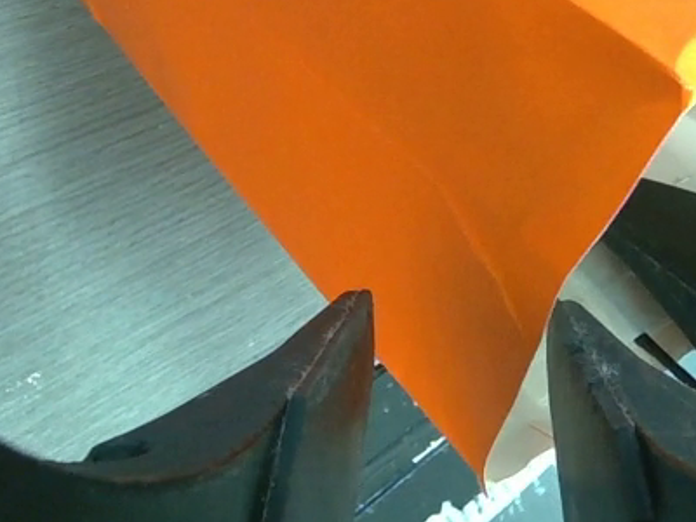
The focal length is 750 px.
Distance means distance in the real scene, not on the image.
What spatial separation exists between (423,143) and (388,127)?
0.035 feet

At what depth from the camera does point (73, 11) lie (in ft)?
1.03

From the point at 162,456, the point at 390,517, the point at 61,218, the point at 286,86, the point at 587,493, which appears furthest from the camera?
the point at 390,517

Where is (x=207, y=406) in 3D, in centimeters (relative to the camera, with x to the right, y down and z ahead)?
(-1.6, 1.7, 9.3)

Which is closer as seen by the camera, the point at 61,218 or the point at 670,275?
the point at 670,275

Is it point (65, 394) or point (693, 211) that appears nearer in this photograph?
point (693, 211)

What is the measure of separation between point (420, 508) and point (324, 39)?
1.097ft

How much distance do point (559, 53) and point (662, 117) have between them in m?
0.02

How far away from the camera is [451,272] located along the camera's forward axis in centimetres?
15.1

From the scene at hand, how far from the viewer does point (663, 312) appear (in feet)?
0.69

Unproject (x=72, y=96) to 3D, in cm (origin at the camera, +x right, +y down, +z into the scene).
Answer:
(-10.8, -6.6, 31.7)

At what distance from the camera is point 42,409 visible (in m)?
0.33

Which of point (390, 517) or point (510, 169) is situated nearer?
point (510, 169)

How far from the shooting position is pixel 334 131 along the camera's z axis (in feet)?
0.55

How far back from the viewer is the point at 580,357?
10.3 cm

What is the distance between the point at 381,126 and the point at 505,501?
0.37 metres

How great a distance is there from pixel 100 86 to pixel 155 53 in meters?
0.09

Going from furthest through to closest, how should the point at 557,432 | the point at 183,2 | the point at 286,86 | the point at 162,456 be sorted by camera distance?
the point at 183,2 → the point at 286,86 → the point at 557,432 → the point at 162,456

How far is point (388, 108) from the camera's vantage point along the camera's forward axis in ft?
0.48

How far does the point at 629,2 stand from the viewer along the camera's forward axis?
10.2cm

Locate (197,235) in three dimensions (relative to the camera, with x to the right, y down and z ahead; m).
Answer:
(-0.065, -0.012, 0.351)

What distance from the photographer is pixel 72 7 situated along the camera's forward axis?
1.030ft

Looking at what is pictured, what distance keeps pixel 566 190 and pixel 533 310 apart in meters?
0.03
